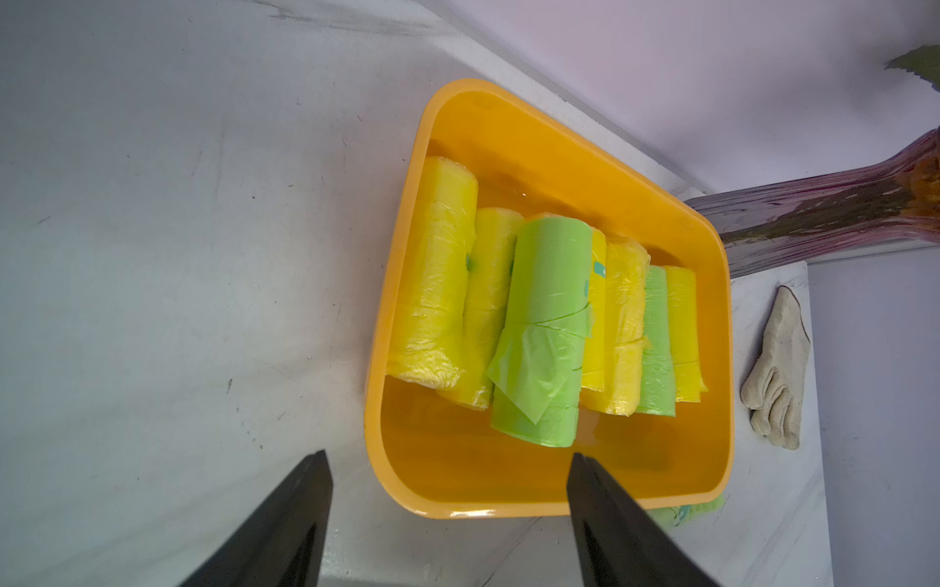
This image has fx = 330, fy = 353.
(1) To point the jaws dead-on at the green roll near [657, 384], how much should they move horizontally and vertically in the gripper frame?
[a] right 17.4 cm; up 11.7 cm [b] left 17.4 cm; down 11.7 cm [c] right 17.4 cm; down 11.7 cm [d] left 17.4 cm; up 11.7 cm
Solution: c
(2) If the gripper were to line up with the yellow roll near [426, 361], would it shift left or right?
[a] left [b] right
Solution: a
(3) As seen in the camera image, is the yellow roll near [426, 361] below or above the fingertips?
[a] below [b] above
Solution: b
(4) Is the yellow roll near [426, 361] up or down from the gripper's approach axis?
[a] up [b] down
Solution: b
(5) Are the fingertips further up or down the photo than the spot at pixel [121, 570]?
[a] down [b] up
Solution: b
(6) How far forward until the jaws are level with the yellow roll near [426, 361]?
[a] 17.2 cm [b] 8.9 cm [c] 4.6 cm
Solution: b
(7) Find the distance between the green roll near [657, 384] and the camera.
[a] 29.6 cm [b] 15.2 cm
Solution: a
